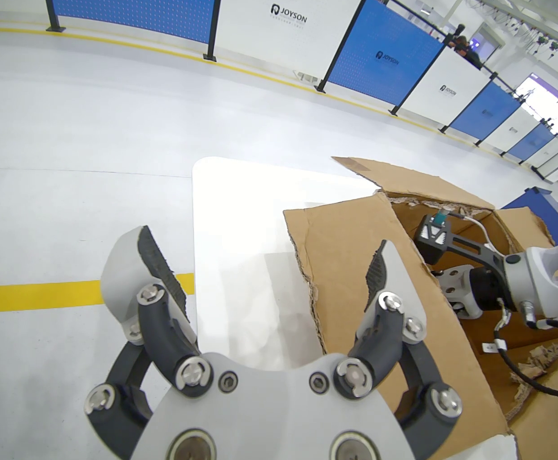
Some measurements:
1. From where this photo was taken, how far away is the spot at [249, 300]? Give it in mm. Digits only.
283
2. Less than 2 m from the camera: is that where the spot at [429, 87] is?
No
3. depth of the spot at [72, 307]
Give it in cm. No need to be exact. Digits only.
71
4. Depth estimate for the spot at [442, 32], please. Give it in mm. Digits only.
2619
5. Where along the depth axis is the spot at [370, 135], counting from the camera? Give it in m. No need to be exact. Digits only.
2.70
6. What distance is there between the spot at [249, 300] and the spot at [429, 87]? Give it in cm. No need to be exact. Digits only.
457
